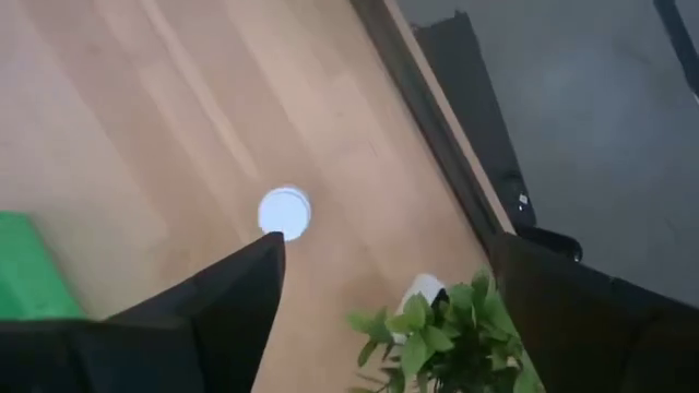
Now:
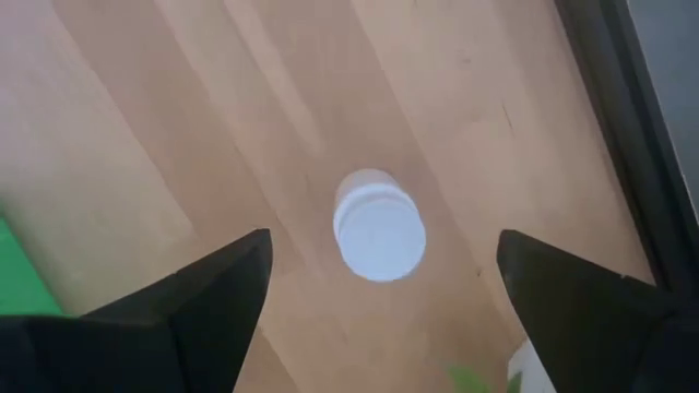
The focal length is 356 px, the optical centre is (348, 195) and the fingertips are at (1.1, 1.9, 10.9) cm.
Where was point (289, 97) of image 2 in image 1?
[233, 140]
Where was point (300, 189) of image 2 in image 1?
[243, 200]
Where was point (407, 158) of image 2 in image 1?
[310, 176]
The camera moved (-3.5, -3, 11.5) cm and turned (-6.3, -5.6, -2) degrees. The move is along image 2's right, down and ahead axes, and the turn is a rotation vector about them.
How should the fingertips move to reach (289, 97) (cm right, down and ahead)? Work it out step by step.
In image 1: (233, 140)
Lens distortion: small, but the shift is too small to rely on once the turn is undone
Depth by eye ~ 20.2 cm
Right of the camera = (x - centre x) * depth / focal length = (289 - 348) * 20.2 / 356 = -3.3 cm
Down from the camera = (y - centre y) * depth / focal length = (97 - 195) * 20.2 / 356 = -5.6 cm
Offset = (right, down, depth) - fingertips = (-3.3, -5.6, 20.2) - (1.1, 1.9, 10.9) = (-4.4, -7.5, 9.3) cm
Would the fingertips close on that exact spot? no
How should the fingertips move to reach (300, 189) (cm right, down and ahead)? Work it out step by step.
In image 1: (243, 200)
Lens distortion: small
Without the rotation = (243, 200) rotated by (6.3, 5.6, 2) degrees = (280, 158)
Parallax in y = 158 - 189 = -31 px
Pixels from centre = 158 - 195 = -37 px
Depth = (focal length * move down - pixels from centre * move ahead) / parallax = (356 * (-3) - (-37) * 11.5) / (-31) = (-1068 - (-425.5)) / (-31) = -642.5 / (-31) = 20.7 cm
Right of the camera = (x - centre x) * depth / focal length = (300 - 348) * 20.7 / 356 = -2.8 cm
Down from the camera = (y - centre y) * depth / focal length = (189 - 195) * 20.7 / 356 = -0.3 cm
Offset = (right, down, depth) - fingertips = (-2.8, -0.3, 20.7) - (1.1, 1.9, 10.9) = (-3.9, -2.2, 9.8) cm
Would the fingertips close on that exact spot? no
